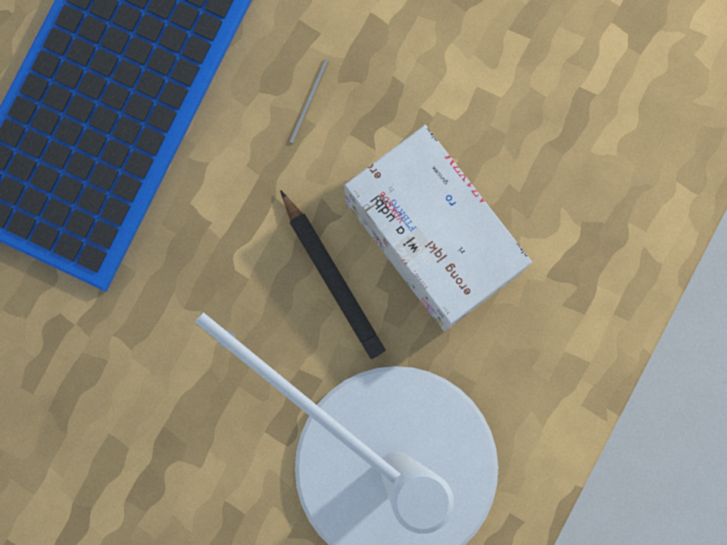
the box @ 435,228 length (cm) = 12
